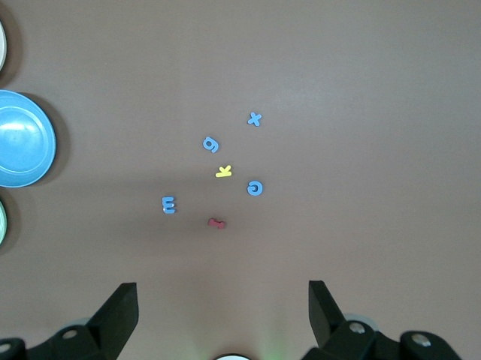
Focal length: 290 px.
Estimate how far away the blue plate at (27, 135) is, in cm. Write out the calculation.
Real size ≈ 17.7 cm
Edge pixels: (27, 98), (27, 184)
Apparent size = 184 − 98 = 86 px
Distance from the camera = focal length × real size / apparent size = 290 × 17.7 / 86 = 59.7 cm
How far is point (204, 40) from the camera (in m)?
0.57
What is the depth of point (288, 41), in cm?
57.2
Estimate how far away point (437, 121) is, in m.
0.59
